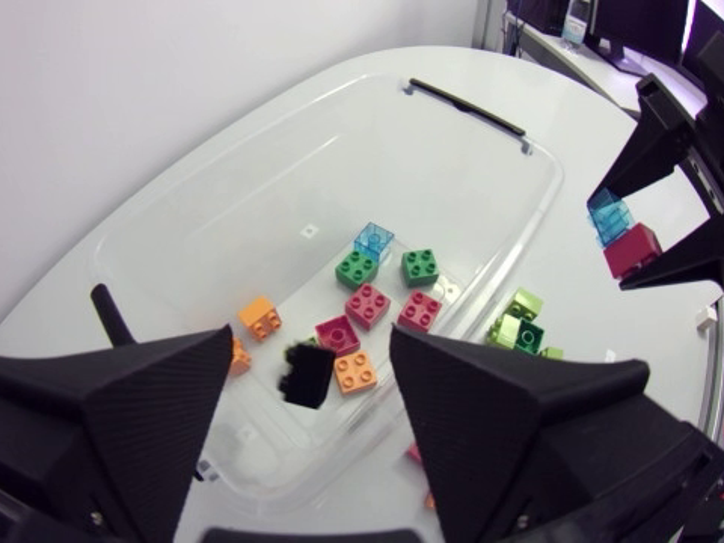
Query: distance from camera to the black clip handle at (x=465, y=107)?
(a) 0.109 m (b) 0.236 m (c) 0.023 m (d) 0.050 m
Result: b
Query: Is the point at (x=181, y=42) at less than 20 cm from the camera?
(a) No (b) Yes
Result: a
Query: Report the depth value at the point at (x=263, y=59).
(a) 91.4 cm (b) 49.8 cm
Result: b
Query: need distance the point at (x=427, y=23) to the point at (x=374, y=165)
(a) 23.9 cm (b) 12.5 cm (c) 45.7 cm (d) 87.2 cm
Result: d
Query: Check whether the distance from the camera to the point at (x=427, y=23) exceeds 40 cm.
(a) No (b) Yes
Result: b
